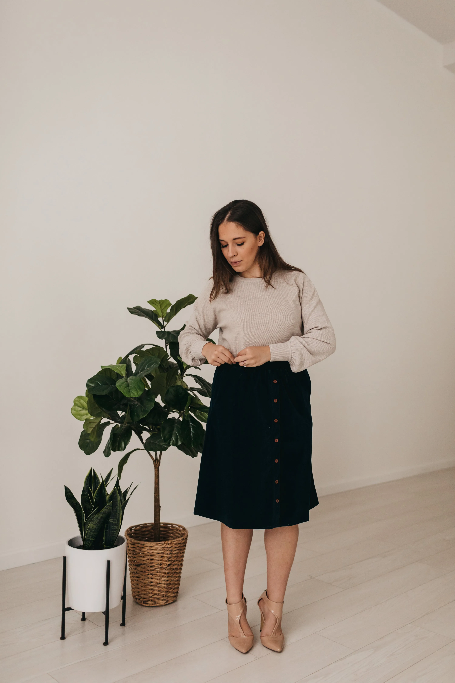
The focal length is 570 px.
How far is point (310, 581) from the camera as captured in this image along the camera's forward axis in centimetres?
220

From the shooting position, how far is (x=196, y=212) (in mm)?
2906

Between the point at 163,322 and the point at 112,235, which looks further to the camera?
the point at 112,235

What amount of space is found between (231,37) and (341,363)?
2.00m

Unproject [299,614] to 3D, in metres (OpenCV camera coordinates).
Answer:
(0.24, 0.91, 1.92)

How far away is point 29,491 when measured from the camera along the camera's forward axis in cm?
235

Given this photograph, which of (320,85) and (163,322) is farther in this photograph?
(320,85)

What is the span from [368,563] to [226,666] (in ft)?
3.22

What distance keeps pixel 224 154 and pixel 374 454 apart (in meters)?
2.21

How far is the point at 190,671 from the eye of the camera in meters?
1.56

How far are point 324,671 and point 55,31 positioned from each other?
2.53 metres

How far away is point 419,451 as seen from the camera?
426 cm

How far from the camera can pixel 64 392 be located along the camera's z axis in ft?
8.03

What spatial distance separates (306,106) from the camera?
346 cm

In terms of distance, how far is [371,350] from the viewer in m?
3.89

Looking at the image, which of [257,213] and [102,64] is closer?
[257,213]

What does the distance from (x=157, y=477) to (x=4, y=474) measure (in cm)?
67

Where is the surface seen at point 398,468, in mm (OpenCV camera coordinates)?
(1216, 903, 4078)

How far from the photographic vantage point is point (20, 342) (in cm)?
233

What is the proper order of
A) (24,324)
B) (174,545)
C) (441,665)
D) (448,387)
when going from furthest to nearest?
(448,387)
(24,324)
(174,545)
(441,665)

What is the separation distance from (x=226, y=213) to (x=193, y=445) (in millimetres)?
752

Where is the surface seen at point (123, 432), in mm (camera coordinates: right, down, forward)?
(-348, 303, 1911)

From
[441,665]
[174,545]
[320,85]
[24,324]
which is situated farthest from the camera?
[320,85]
